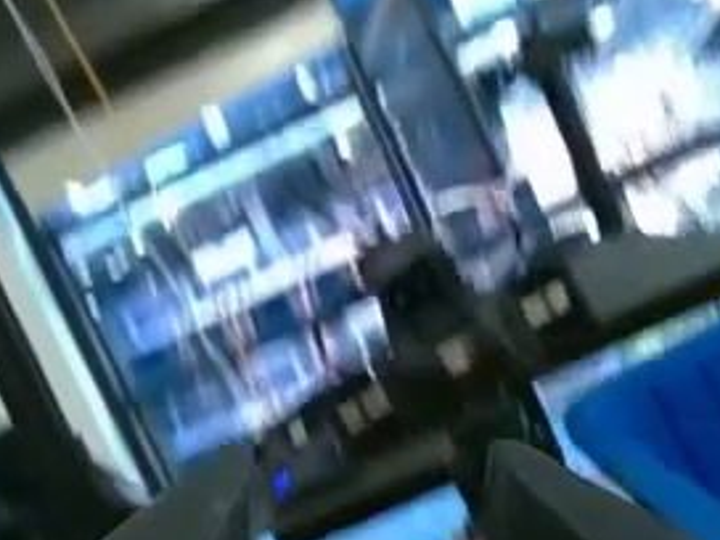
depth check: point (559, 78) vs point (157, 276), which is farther point (157, 276)
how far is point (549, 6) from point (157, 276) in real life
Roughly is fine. 2.1 m
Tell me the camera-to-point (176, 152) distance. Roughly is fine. 3.9 m
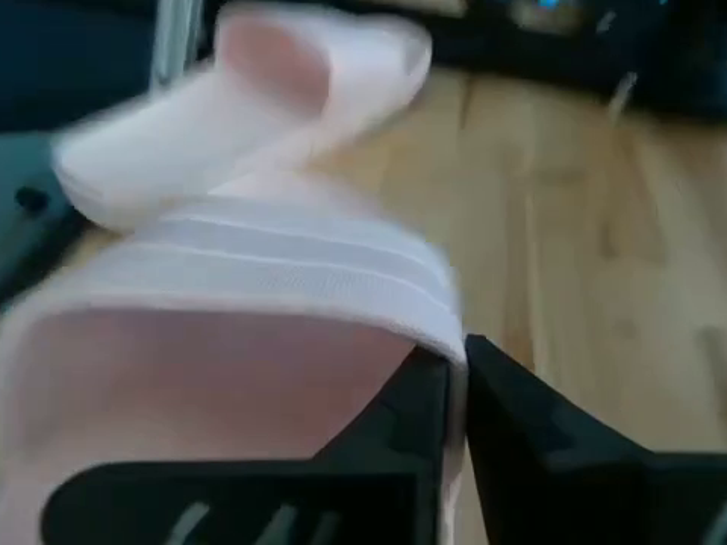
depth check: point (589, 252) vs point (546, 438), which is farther point (589, 252)
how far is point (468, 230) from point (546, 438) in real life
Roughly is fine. 0.2 m
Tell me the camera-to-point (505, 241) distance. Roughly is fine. 0.3 m
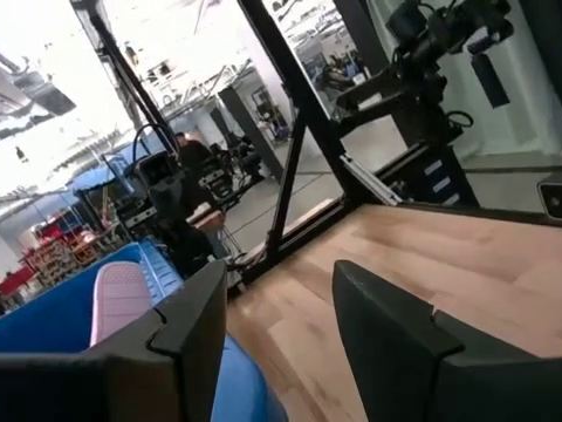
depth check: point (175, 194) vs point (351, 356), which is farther point (175, 194)
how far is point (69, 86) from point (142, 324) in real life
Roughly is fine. 5.7 m
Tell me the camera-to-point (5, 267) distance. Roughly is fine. 5.0 m
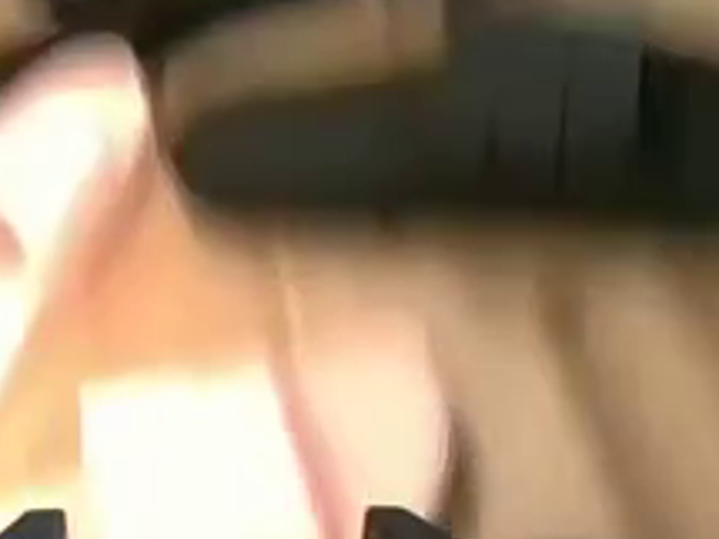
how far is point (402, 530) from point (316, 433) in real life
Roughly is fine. 0.3 m
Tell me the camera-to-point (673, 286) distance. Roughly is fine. 0.4 m
